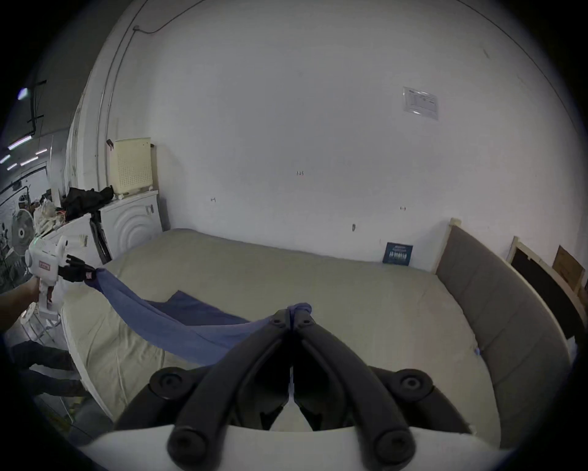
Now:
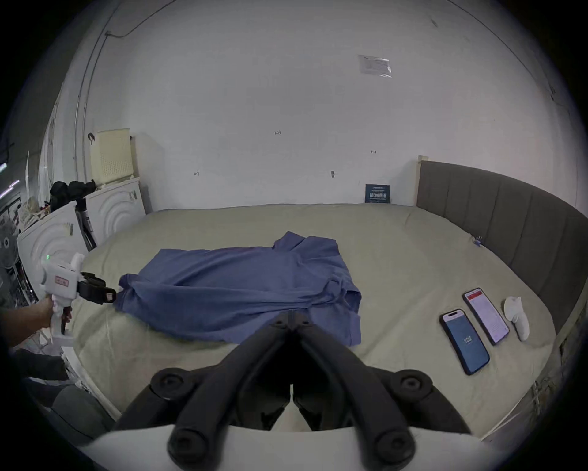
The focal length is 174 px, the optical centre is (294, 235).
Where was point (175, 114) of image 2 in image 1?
[196, 132]
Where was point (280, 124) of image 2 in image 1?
[305, 163]
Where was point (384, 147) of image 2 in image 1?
[415, 204]
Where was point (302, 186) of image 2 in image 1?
[319, 235]
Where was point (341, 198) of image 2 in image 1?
[358, 253]
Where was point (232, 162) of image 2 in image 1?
[250, 196]
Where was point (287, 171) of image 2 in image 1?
[306, 217]
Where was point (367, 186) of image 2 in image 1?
[389, 244]
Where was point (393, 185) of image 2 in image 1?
[417, 247]
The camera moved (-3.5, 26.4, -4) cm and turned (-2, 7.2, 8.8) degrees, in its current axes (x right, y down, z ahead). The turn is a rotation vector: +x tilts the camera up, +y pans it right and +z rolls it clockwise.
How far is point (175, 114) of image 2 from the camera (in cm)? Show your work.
Same point in image 1: (196, 132)
Lens distortion: too large to triangulate
Depth by eye ≈ 91.3 cm
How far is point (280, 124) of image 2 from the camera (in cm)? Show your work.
Same point in image 1: (305, 163)
Lens distortion: too large to triangulate
Depth by eye ≈ 93.8 cm
